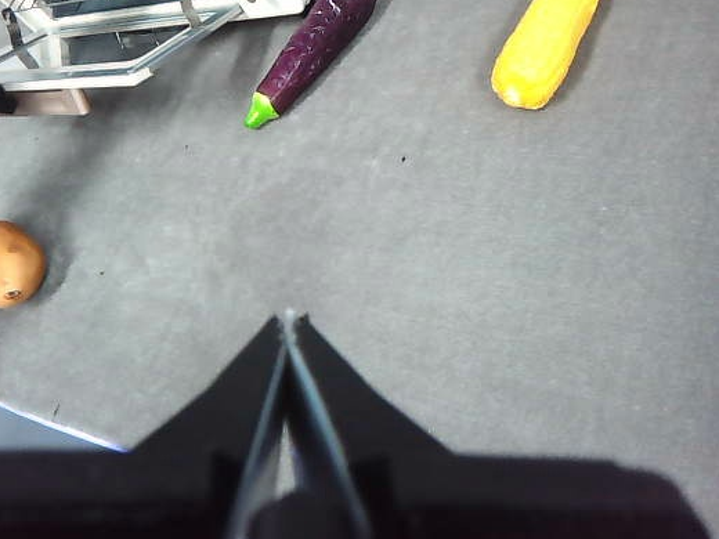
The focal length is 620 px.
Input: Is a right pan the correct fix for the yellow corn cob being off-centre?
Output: yes
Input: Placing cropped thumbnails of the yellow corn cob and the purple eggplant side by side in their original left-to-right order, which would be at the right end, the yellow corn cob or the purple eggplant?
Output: the yellow corn cob
